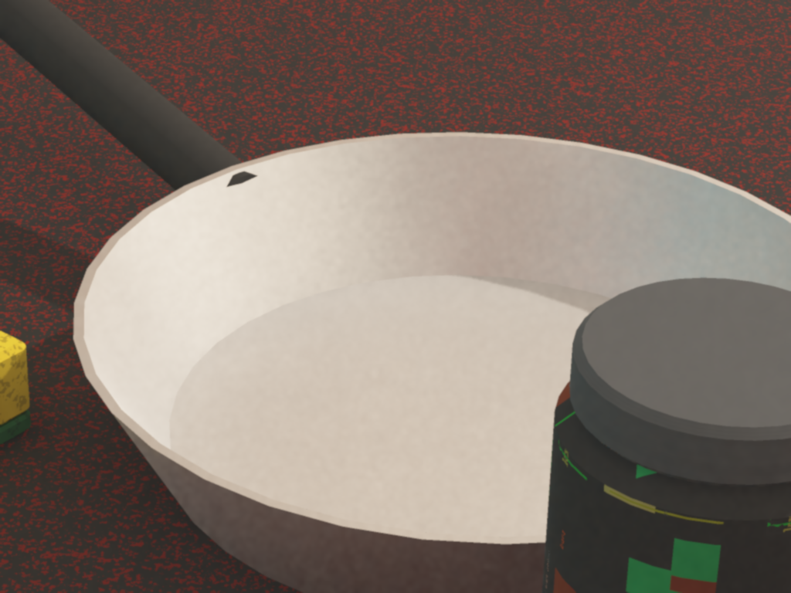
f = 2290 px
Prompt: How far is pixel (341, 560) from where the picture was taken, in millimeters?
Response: Maybe 601 millimeters.

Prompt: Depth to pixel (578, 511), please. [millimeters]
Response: 501 millimeters, roughly.

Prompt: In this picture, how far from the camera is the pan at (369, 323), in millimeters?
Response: It's roughly 752 millimeters from the lens.

